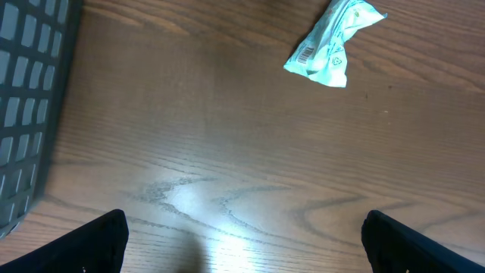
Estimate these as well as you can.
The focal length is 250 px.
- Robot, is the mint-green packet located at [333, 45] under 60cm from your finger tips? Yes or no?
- Yes.
